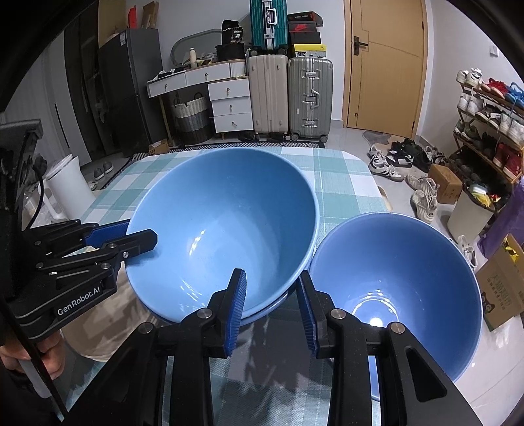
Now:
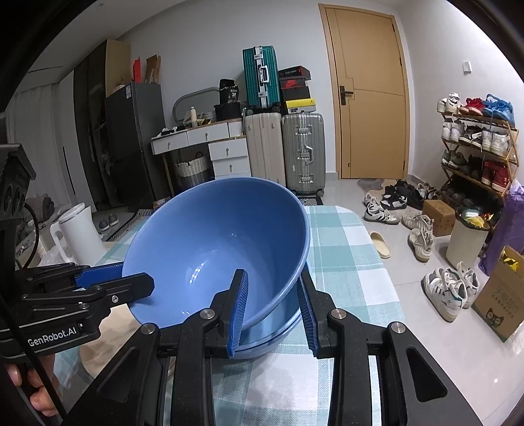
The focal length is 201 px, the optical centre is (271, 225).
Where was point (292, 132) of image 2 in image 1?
[298, 75]
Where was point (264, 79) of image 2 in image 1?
[272, 21]
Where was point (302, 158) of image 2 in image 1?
[307, 102]
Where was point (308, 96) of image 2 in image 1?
[318, 41]
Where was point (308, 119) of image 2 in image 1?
[316, 64]
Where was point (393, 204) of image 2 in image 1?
[399, 161]
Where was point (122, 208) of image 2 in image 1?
[117, 154]
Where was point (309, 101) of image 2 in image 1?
[319, 46]
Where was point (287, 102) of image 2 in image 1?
[295, 45]
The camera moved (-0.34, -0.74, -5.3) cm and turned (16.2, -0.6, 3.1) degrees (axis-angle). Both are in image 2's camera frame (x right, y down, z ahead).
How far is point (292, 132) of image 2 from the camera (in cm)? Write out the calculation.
Same point in image 1: (298, 75)
Lens distortion: too large to triangulate
Depth ≈ 167.7 cm
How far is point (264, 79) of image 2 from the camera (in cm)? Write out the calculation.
Same point in image 1: (272, 21)
Lens distortion: too large to triangulate
Depth ≈ 150.1 cm
